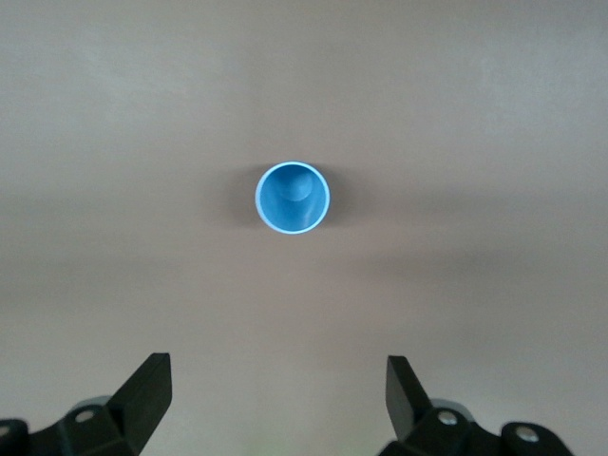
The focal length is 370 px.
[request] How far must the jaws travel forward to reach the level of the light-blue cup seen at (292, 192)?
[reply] 0.343 meters
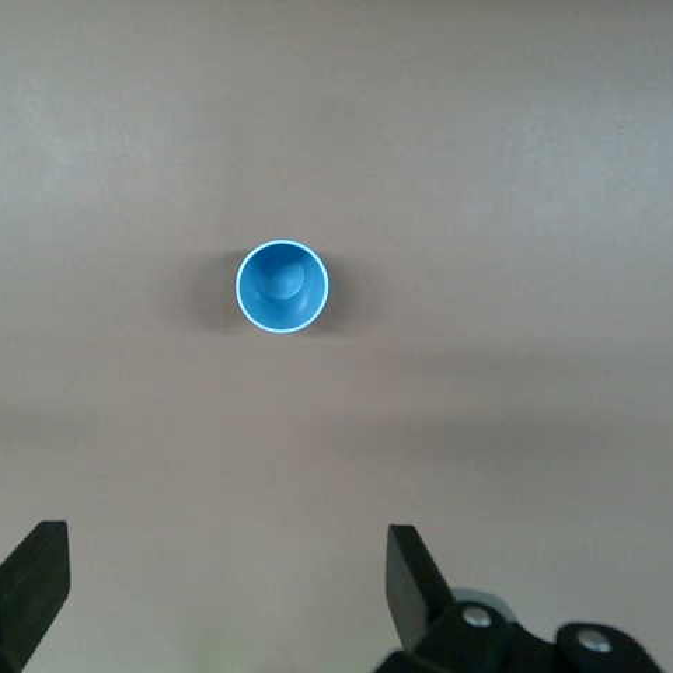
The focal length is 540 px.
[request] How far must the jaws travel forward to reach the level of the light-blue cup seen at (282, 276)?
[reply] 0.405 meters
